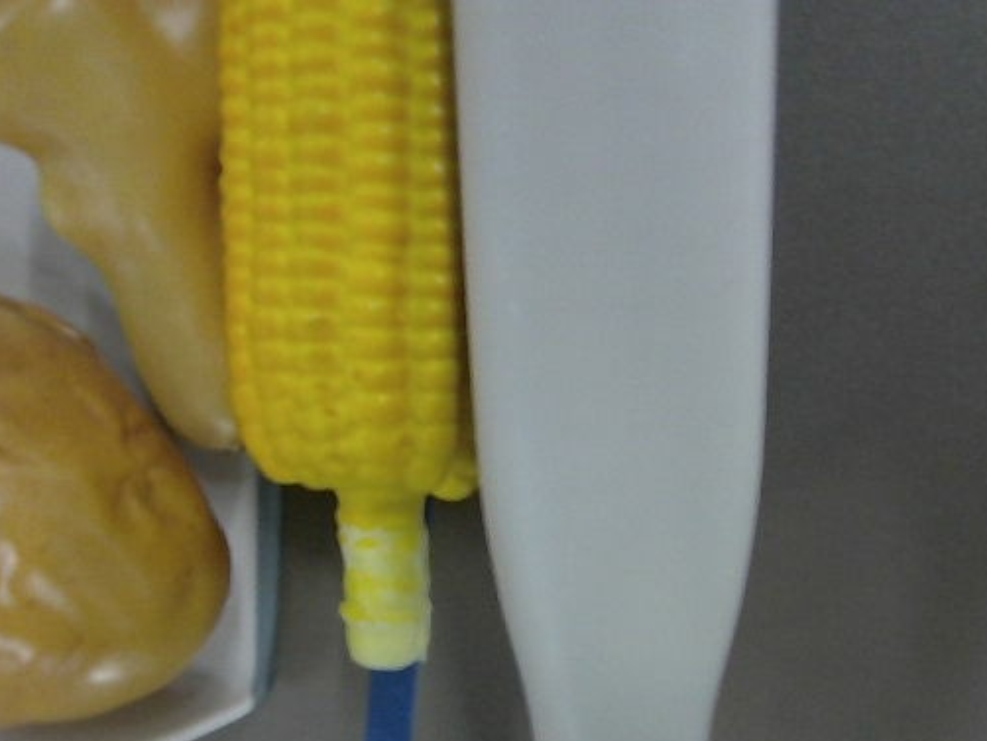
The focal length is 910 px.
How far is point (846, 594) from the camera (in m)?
0.171
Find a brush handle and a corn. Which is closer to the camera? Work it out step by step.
Brush handle: at (618, 118), depth ≈ 10.8 cm
Corn: at (347, 358), depth ≈ 13.3 cm
Depths: 10.8 < 13.3
Answer: brush handle
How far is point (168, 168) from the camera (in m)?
0.141
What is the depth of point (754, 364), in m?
0.117
